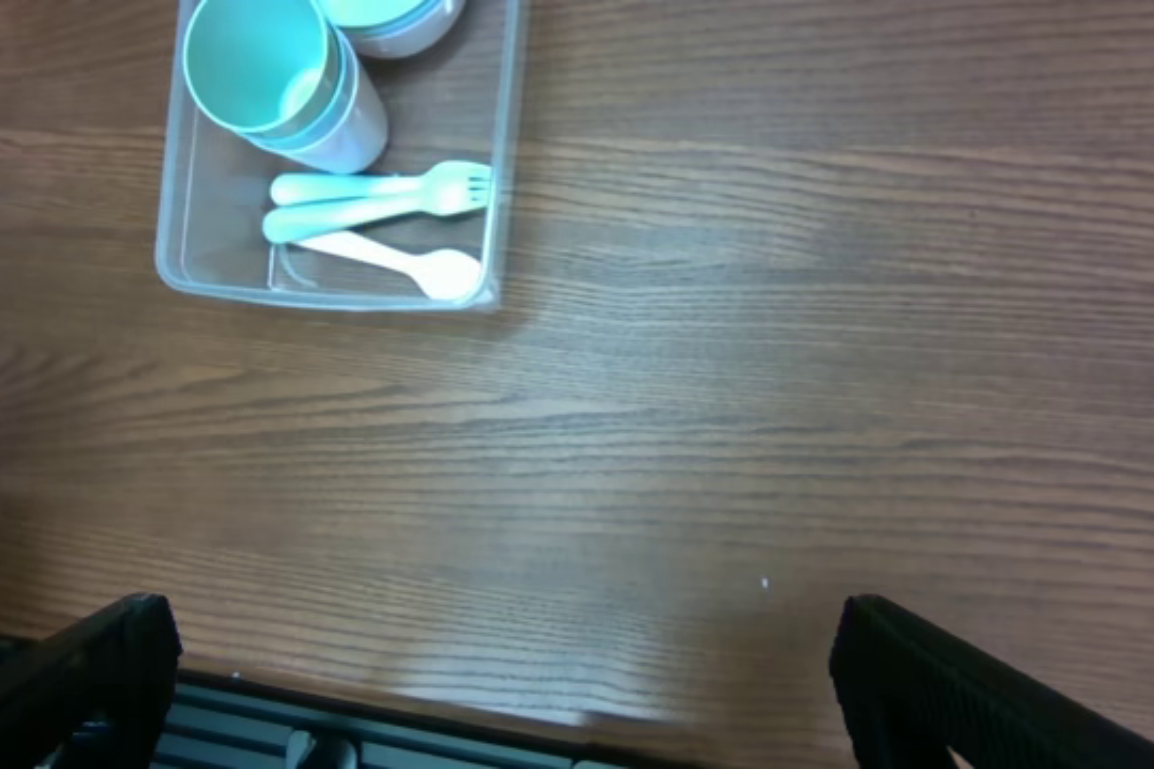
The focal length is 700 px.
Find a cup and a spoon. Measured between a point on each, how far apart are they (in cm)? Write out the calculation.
Cup: at (278, 84), depth ≈ 38.6 cm
Spoon: at (445, 270), depth ≈ 42.7 cm
Offset across the image ≈ 13.3 cm
Depth offset = 42.7 − 38.6 = 4.1 cm
Straight-line distance = √(offset across the image² + depth offset²) = √(13.3² + 4.1²) = 13.9 cm
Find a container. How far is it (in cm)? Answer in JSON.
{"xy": [449, 92], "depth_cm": 44.6}
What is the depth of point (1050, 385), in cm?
37.5
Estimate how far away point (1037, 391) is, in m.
0.376
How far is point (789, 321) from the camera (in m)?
0.402
